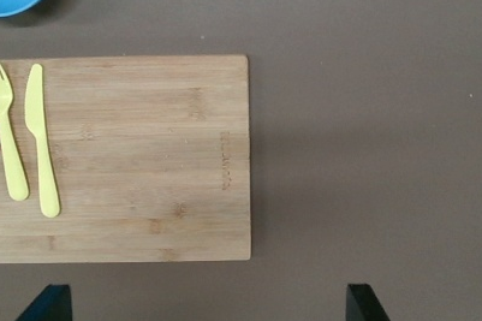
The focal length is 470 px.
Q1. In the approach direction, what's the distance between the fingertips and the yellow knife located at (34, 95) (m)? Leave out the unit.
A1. 0.351

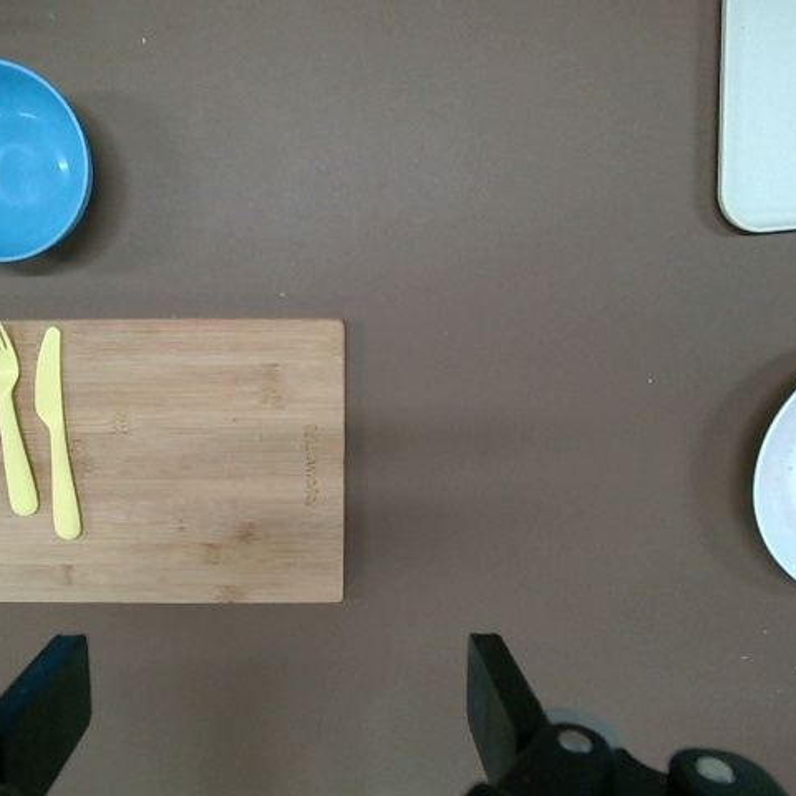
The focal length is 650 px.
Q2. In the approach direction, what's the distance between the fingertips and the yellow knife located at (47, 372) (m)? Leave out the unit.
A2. 0.351

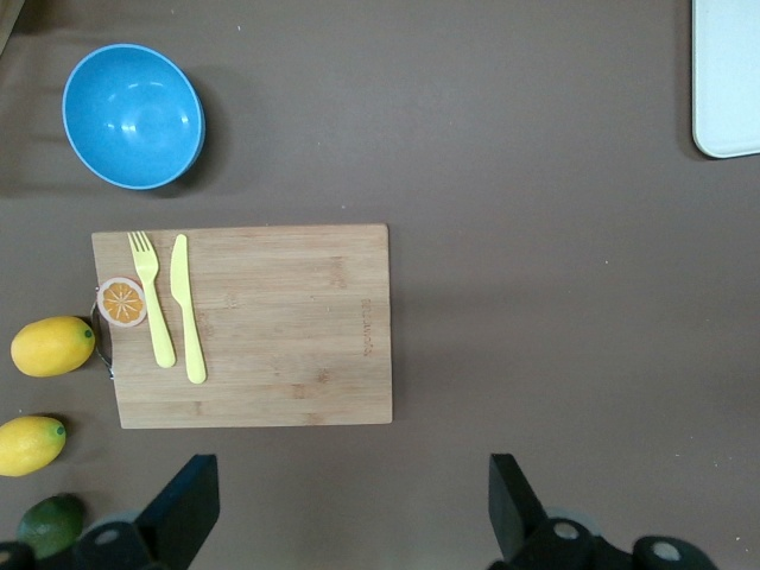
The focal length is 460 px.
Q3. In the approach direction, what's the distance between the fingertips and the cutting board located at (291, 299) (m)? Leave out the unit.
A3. 0.365

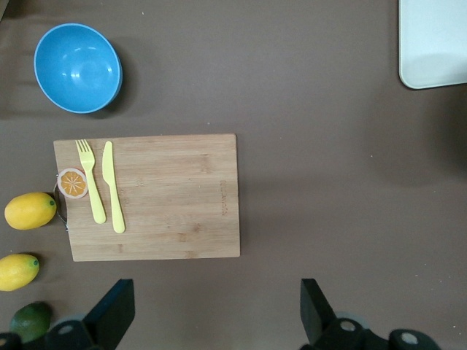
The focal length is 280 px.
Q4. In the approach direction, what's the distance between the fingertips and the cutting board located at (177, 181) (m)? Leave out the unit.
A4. 0.364

